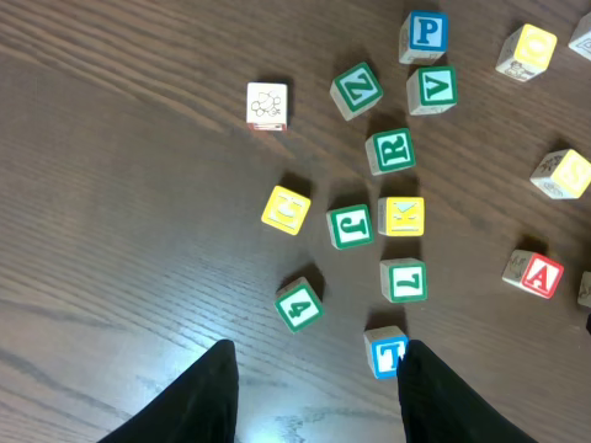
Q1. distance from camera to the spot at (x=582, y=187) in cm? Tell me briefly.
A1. That's 31.0 centimetres.

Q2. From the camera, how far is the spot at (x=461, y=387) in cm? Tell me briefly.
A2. It's roughly 6.9 centimetres from the lens.

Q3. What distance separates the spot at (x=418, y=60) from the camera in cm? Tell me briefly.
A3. Looks like 32.4 centimetres.

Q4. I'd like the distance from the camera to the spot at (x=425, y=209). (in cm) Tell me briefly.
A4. Estimated at 33.9 centimetres.

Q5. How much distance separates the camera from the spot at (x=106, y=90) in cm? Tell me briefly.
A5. Roughly 33.1 centimetres.

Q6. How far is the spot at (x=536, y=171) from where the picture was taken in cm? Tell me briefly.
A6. It's roughly 33.5 centimetres from the lens.

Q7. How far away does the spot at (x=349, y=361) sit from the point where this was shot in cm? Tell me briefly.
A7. Estimated at 34.2 centimetres.

